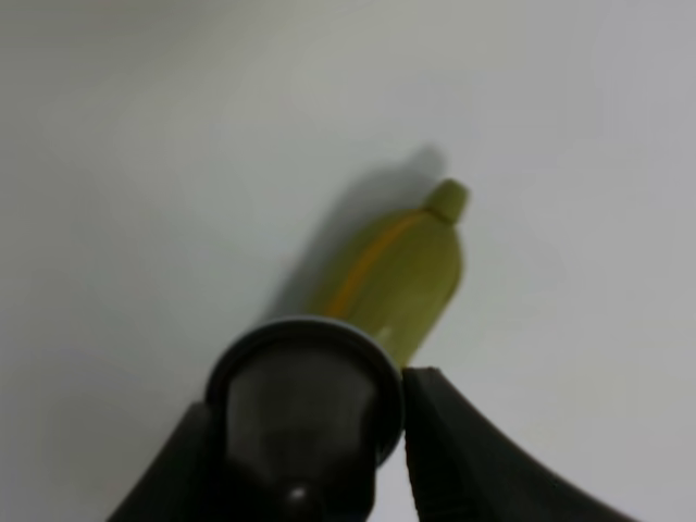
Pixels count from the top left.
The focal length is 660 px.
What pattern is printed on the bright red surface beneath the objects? The surface is plain and greyish-white.
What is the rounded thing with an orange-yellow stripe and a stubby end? It looks like a toy vegetable or fruit, perhaps a squash or a banana.
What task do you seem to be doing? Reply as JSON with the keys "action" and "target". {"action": "reaching to grasp", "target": "green-yellow toy produce"}
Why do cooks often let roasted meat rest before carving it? Resting helps the meat keep more of its juices when it is cut.
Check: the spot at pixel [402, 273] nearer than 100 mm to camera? nope
